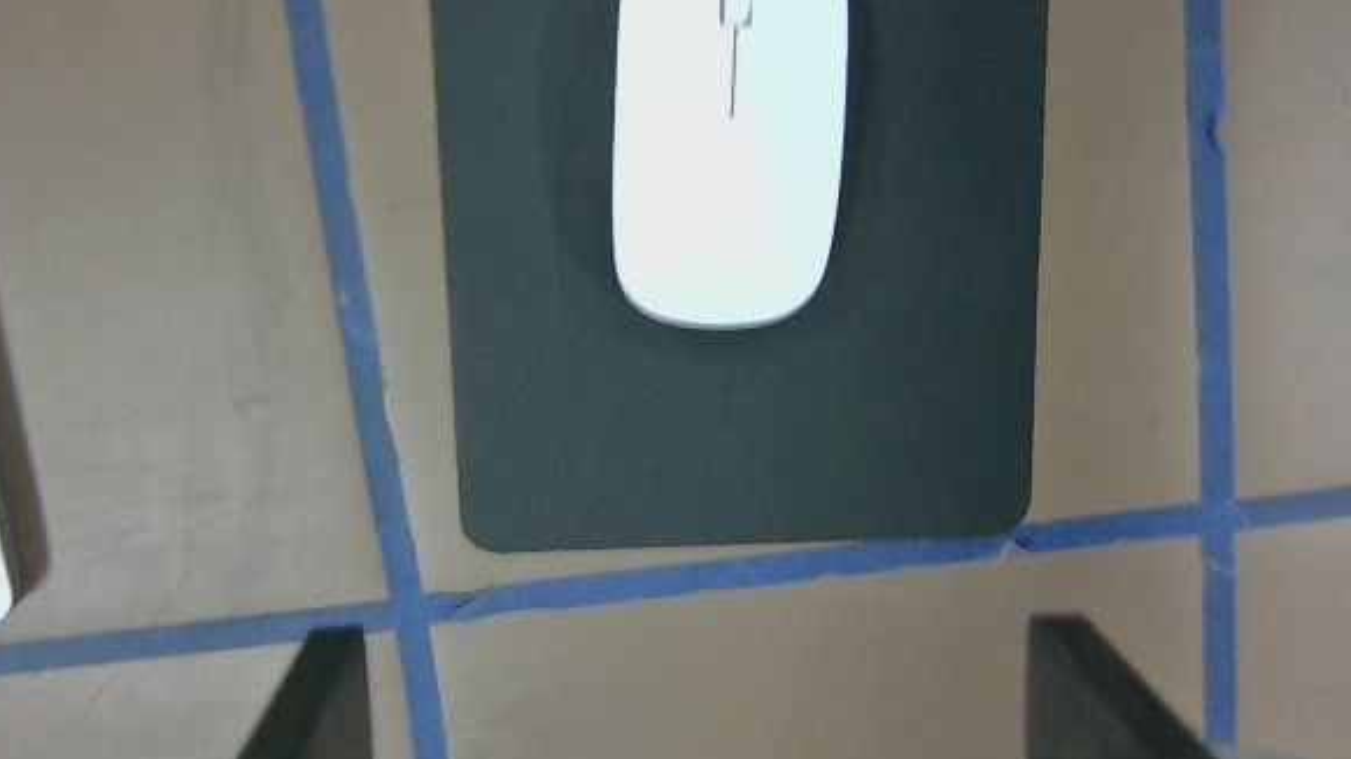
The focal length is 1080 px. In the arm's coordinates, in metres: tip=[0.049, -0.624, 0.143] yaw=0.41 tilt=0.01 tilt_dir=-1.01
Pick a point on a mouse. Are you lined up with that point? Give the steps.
Mouse: pixel (732, 22)
Spot straight below the gripper: (654, 405)
Error right in the image ≈ 0.019 m
Error up in the image ≈ 0.105 m
Image right, in the arm's axes = (cos(yaw), sin(yaw)) = (cos(0.41), sin(0.41)) = (0.917, 0.399)
Image up, in the arm's axes = (-sin(yaw), cos(yaw)) = (-0.399, 0.917)
Move = error right * image right + error up * image up = 0.019 * (0.917, 0.399) + 0.105 * (-0.399, 0.917) = (-0.024, 0.104) m
Target = tip + move = (0.049, -0.624) + (-0.024, 0.104) = (0.025, -0.520) m
Distance to move = sqrt((-0.024)^2 + 0.104^2) = 0.107 m
Lined up (within 0.02 m)? 0.107 >= 0.02, so no
